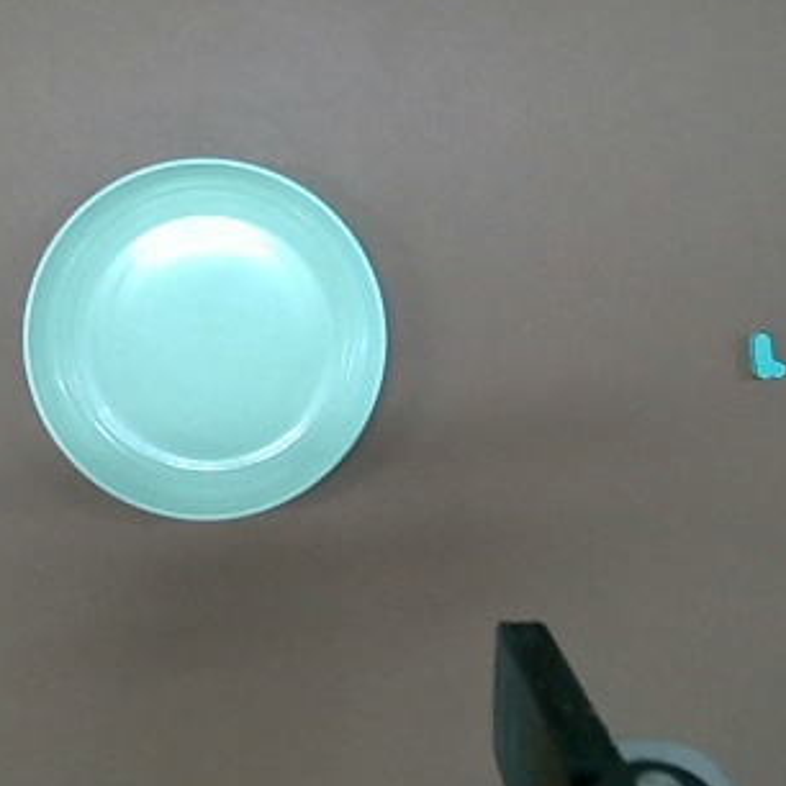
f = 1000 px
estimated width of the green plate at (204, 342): 20.0 cm.
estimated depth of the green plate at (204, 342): 56.3 cm.
